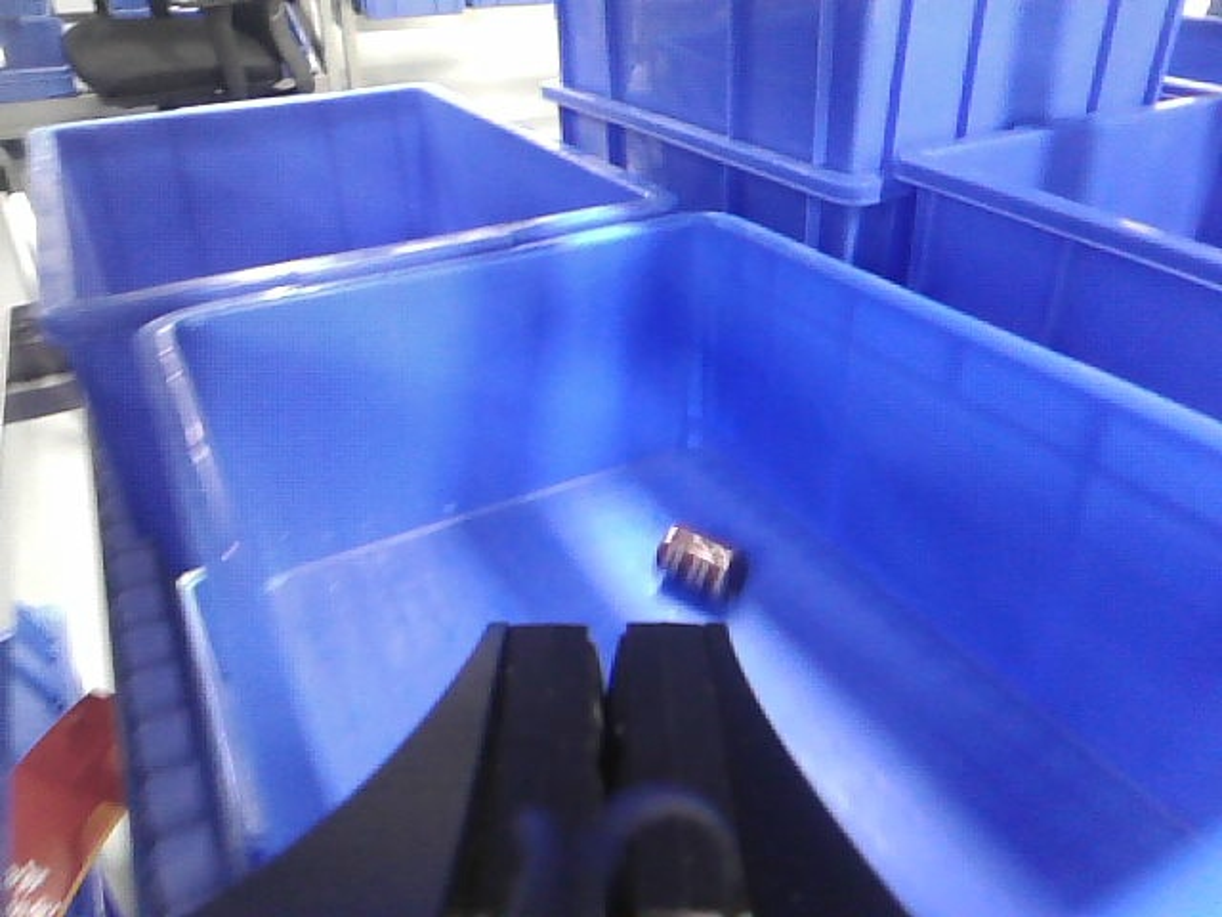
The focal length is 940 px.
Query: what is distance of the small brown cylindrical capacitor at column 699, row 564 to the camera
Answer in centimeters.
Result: 50.0 centimeters from the camera.
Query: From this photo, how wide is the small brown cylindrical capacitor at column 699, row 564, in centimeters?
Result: Around 3.1 centimeters across.
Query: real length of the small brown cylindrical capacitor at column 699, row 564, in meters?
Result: close to 0.048 meters
